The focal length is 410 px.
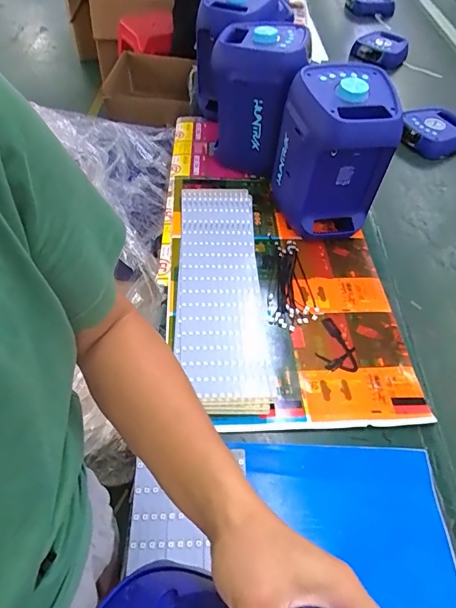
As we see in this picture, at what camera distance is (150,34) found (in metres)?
1.593

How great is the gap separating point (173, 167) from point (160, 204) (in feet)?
1.067

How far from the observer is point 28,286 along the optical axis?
0.246m

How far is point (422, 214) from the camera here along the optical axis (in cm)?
83.9

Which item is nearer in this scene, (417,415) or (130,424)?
(130,424)

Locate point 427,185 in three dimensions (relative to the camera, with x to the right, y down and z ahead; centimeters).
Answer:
(42.8, -25.6, 88.9)

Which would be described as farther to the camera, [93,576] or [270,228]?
[270,228]

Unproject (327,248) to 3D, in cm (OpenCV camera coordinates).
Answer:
(18.5, -10.3, 76.7)

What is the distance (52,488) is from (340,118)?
1.804 ft

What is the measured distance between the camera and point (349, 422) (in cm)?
55.3

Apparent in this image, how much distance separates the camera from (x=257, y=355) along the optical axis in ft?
1.984

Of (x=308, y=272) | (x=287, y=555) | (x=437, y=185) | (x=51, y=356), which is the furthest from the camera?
(x=437, y=185)

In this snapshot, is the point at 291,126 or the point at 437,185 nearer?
the point at 291,126

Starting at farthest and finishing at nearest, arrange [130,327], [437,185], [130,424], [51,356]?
[437,185] > [130,327] > [130,424] > [51,356]

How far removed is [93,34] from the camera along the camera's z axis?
72.78 inches

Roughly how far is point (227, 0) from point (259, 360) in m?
0.713

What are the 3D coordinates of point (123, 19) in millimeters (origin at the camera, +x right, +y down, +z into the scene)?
(-428, -1167, 1695)

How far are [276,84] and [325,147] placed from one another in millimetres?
158

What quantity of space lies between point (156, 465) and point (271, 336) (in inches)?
13.82

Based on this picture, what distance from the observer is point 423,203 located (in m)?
0.852

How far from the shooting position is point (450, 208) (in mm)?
850

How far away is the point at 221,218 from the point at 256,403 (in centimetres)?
37.2

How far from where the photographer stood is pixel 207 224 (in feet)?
2.492
